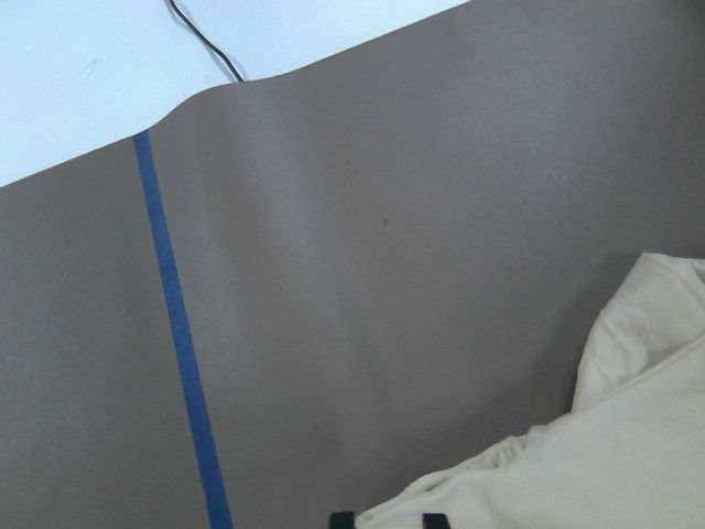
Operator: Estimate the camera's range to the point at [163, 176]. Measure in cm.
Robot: Approximately 30.5 centimeters.
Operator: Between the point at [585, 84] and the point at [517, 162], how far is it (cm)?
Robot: Approximately 6.1 centimeters.
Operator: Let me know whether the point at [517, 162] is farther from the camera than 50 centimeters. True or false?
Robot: False.
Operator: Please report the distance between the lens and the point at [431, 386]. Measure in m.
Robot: Approximately 0.237 meters.
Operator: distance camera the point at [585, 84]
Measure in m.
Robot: Approximately 0.278 meters.
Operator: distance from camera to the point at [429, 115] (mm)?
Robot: Approximately 289 millimeters.
